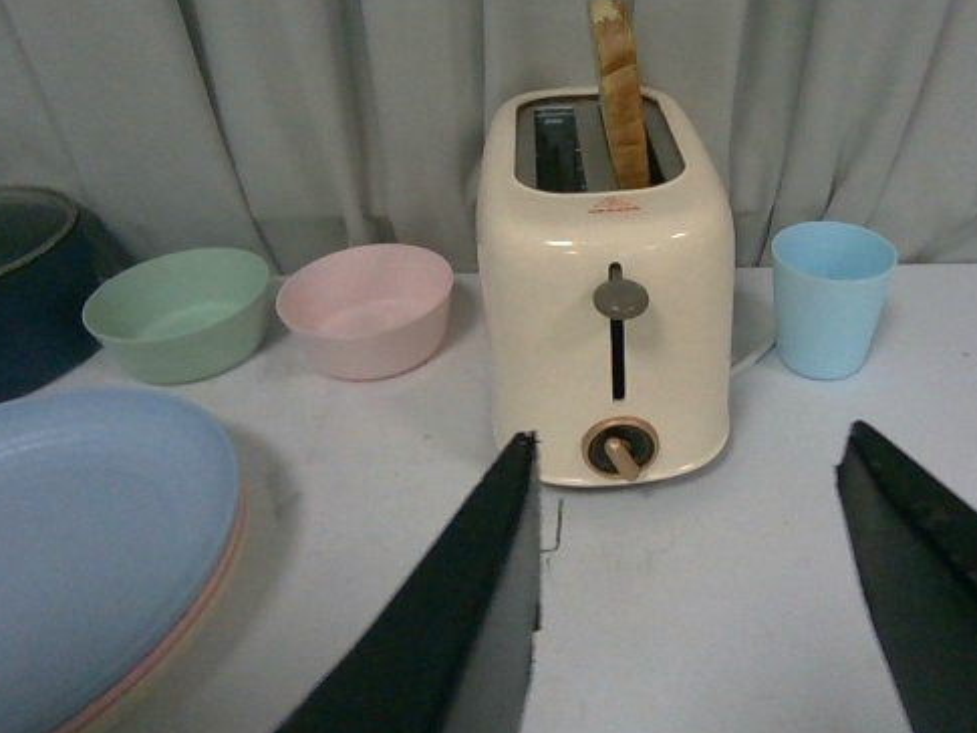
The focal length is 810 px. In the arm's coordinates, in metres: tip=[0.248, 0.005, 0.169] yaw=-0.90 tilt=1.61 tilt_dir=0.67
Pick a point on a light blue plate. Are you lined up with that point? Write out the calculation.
Light blue plate: pixel (89, 500)
Going straight down, the gripper lands: below the picture
Gap right in the picture ~ -0.287 m
Gap up in the picture ~ 0.240 m
Picture right, in the arm's axes = (cos(yaw), sin(yaw)) = (cos(-0.90), sin(-0.90)) = (0.622, -0.783)
Picture up, in the arm's axes = (-sin(yaw), cos(yaw)) = (0.783, 0.622)
Move = gap right * picture right + gap up * picture up = -0.287 * (0.622, -0.783) + 0.240 * (0.783, 0.622) = (0.009, 0.374) m
Goal = tip + move = (0.248, 0.005) + (0.009, 0.374) = (0.257, 0.379) m
Distance to move = sqrt(0.009**2 + 0.374**2) = 0.374 m
Lined up (within 0.02 m)? 0.374 >= 0.02, so no
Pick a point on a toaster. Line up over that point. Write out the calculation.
Toaster: pixel (609, 282)
Going straight down, the gripper lands: below the picture
Gap right in the picture ~ -0.004 m
Gap up in the picture ~ 0.228 m
Picture right, in the arm's axes = (cos(yaw), sin(yaw)) = (cos(-0.90), sin(-0.90)) = (0.622, -0.783)
Picture up, in the arm's axes = (-sin(yaw), cos(yaw)) = (0.783, 0.622)
Move = gap right * picture right + gap up * picture up = -0.004 * (0.622, -0.783) + 0.228 * (0.783, 0.622) = (0.176, 0.145) m
Goal = tip + move = (0.248, 0.005) + (0.176, 0.145) = (0.424, 0.150) m
Distance to move = sqrt(0.176**2 + 0.145**2) = 0.228 m
Lined up already (within 0.02 m)? 0.228 >= 0.02, so no
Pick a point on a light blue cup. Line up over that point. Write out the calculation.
Light blue cup: pixel (814, 315)
Going straight down, the gripper lands: below the picture
Gap right in the picture ~ 0.121 m
Gap up in the picture ~ 0.339 m
Picture right, in the arm's axes = (cos(yaw), sin(yaw)) = (cos(-0.90), sin(-0.90)) = (0.622, -0.783)
Picture up, in the arm's axes = (-sin(yaw), cos(yaw)) = (0.783, 0.622)
Move = gap right * picture right + gap up * picture up = 0.121 * (0.622, -0.783) + 0.339 * (0.783, 0.622) = (0.341, 0.116) m
Goal = tip + move = (0.248, 0.005) + (0.341, 0.116) = (0.589, 0.121) m
Distance to move = sqrt(0.341**2 + 0.116**2) = 0.360 m
Lined up already (within 0.02 m)? 0.360 >= 0.02, so no
